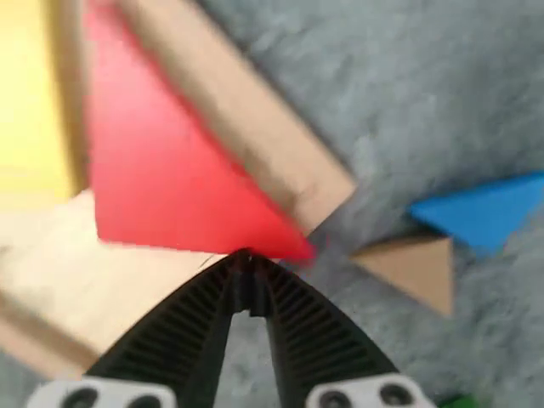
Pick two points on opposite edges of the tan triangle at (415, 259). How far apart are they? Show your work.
Real size ≈ 2.2 cm
Edge pixels: (399, 288), (431, 235)
Size in pixels = √((431 − 399)² + (288 − 235)²) = 62 px
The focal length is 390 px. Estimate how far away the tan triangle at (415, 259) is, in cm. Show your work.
Depth = focal length × real size ÷ size in pixels = 390 × 2.2 ÷ 62 = 13.8 cm
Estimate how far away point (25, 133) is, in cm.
10.9
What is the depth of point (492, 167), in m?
0.130
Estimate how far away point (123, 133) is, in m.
0.112
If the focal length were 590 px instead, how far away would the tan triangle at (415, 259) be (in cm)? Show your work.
Depth = focal length × real size ÷ size in pixels = 590 × 2.2 ÷ 62 = 20.9 cm
